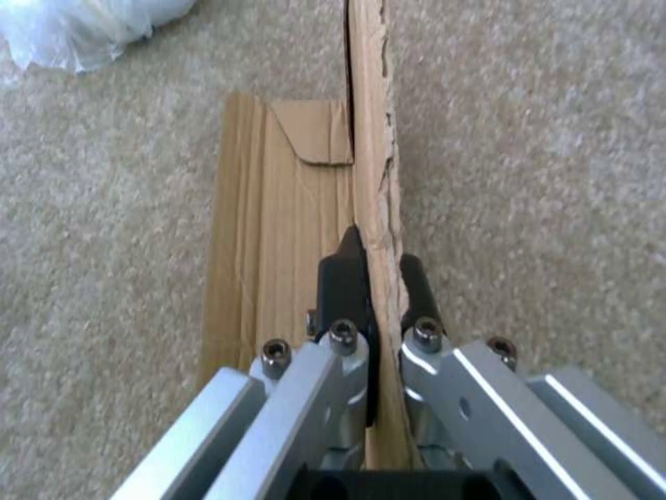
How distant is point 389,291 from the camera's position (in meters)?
0.101

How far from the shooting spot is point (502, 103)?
160mm

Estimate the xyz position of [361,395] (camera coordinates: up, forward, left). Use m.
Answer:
(-0.030, 0.092, -0.008)

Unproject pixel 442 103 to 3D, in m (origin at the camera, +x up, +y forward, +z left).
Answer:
(0.055, 0.165, -0.054)

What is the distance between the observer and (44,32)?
0.688 feet

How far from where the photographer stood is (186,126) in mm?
183

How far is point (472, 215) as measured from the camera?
143mm

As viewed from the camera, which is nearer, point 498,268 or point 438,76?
point 498,268

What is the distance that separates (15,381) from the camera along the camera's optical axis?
0.482 ft

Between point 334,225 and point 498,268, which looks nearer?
point 498,268

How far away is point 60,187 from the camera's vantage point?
0.594ft

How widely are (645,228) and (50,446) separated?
248 mm

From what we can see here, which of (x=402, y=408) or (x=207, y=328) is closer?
(x=402, y=408)

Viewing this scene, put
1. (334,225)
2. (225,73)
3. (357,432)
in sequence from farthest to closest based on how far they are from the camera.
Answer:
(225,73)
(334,225)
(357,432)

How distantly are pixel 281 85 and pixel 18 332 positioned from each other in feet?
0.510

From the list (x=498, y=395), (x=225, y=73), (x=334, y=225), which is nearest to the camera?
(x=498, y=395)

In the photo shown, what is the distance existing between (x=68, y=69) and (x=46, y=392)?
15.9cm

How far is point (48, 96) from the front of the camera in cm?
20.8

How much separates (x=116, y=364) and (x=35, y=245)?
7.6cm

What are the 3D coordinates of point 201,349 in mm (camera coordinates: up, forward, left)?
(-31, 140, 55)

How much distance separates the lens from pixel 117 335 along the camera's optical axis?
147 mm

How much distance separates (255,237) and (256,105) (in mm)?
61

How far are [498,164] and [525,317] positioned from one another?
2.10 inches
